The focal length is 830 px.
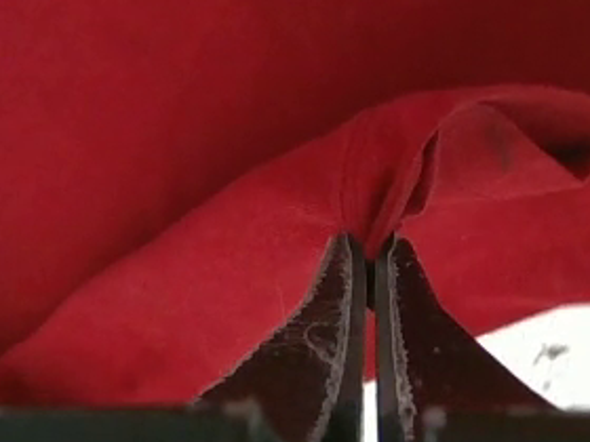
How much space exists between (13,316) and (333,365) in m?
0.270

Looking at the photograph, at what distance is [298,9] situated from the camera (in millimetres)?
241

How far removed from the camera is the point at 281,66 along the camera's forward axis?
0.822ft

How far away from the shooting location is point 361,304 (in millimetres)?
112

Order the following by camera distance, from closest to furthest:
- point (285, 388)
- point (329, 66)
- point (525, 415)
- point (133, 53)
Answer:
point (525, 415), point (285, 388), point (329, 66), point (133, 53)

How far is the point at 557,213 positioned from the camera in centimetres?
22.1

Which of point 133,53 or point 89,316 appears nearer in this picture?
point 133,53

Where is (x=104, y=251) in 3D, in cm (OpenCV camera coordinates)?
(-6.8, 1.0, 30.7)

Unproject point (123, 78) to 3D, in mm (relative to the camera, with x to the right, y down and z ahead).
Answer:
(-56, -47, 276)

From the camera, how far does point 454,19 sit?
0.733 ft

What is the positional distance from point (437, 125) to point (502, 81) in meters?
0.058

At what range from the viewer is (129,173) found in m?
0.290

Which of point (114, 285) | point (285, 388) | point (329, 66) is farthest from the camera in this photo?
point (114, 285)

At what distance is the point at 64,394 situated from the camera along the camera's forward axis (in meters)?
0.324

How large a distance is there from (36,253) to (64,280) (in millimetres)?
14

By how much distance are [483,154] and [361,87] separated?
6.7 cm

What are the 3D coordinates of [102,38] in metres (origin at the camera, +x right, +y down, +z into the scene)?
(-0.063, -0.060, 0.273)

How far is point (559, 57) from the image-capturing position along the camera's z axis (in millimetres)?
217

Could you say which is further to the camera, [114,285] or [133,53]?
[114,285]

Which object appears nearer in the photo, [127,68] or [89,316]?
[127,68]

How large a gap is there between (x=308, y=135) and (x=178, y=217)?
0.059 metres

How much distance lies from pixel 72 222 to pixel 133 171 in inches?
1.40

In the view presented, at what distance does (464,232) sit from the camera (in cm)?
23.0
